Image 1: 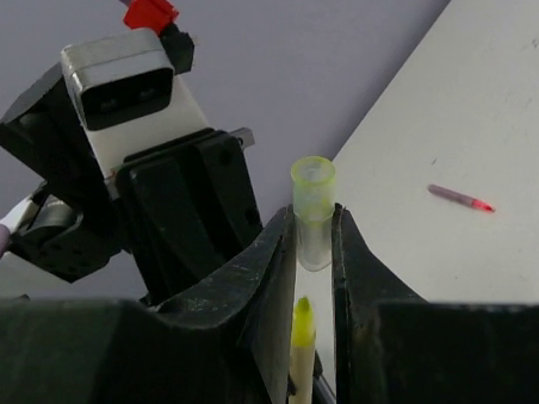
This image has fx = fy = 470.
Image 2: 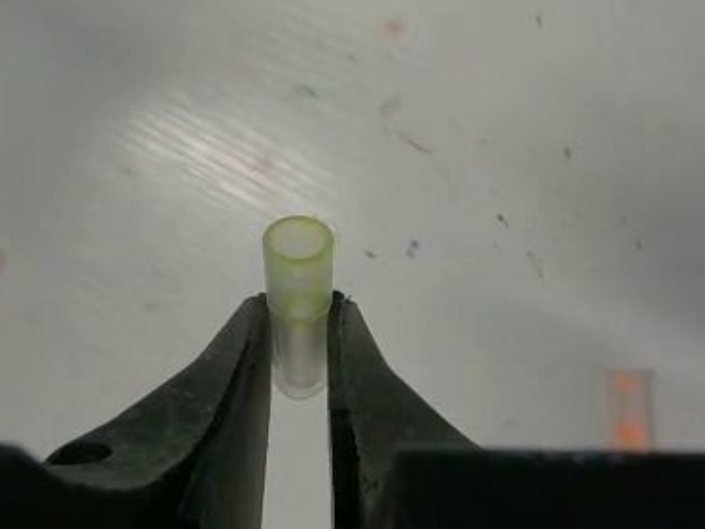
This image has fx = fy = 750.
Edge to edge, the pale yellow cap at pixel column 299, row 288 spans 0.012 m.
